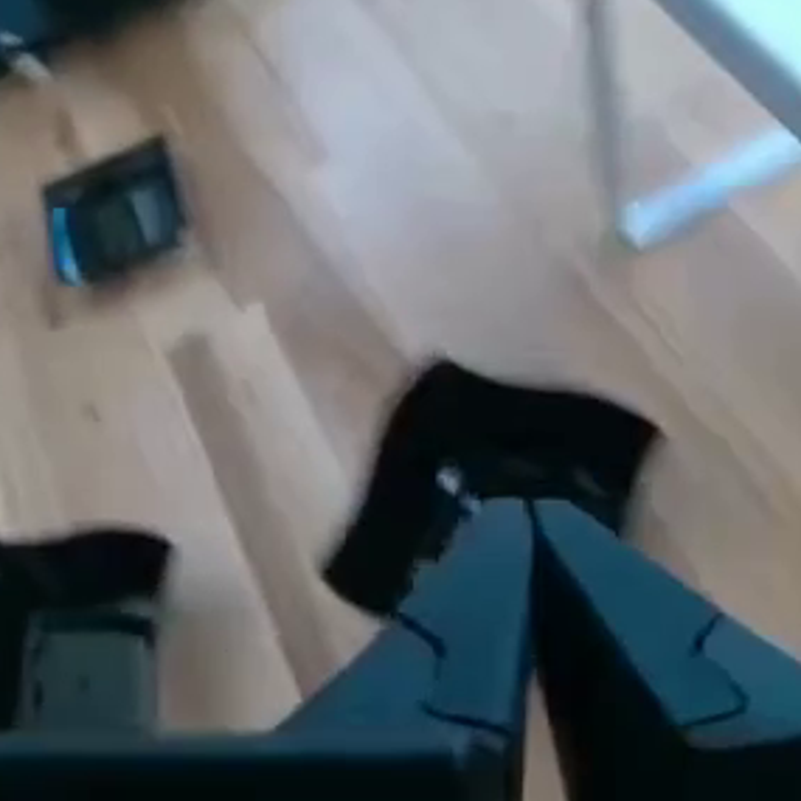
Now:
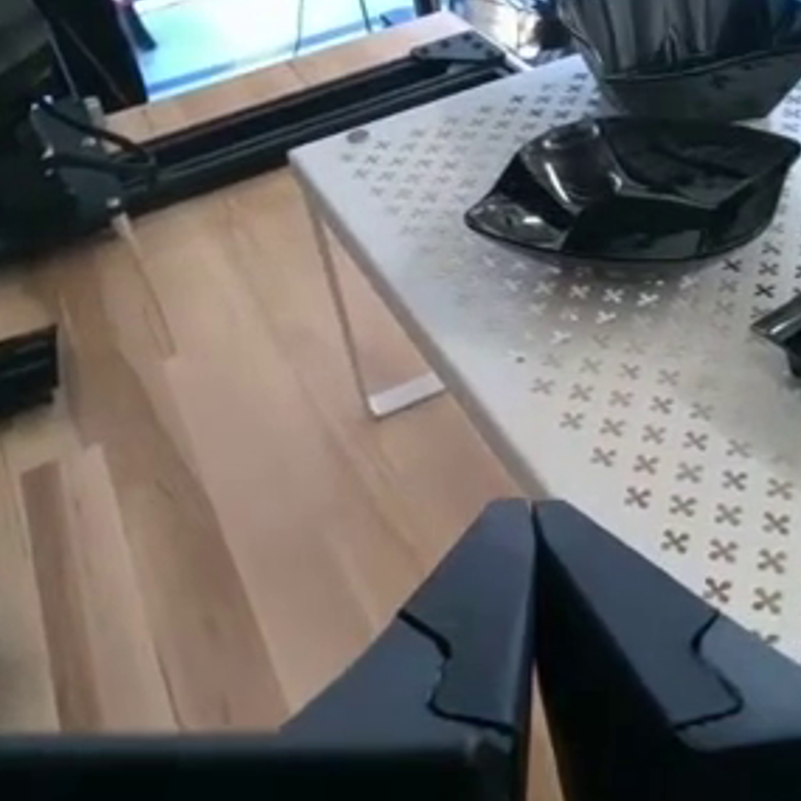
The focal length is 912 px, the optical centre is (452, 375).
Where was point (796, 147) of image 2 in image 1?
out of view
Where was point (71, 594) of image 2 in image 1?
[274, 521]
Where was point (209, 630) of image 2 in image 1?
hidden
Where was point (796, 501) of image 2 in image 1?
out of view
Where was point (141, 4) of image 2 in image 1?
out of view
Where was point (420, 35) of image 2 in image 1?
out of view
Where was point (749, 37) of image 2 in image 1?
out of view
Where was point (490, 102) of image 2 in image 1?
out of view
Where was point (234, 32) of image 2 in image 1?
out of view
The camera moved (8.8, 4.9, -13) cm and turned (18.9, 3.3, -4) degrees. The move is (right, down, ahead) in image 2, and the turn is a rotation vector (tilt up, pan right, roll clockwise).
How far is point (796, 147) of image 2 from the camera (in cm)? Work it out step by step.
Match in image 1: out of view, so can't triangulate
Estimated depth: about 29.7 cm
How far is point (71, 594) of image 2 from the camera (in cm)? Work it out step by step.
Match in image 1: (274, 521)
Lens distortion: small
Corrected for the turn = (274, 521) rotated by (-18.9, -3.3, 4) degrees = (172, 847)
Parallax in y = 847 - 594 = 253 px
Pixels from centre = 847 - 375 = 472 px
Depth = (focal length * move down - pixels from centre * move ahead) / parallax = (912 * 4.9 - 472 * (-13)) / 253 = (4468.8 - (-6136)) / 253 = 10604.8 / 253 = 41.9 cm
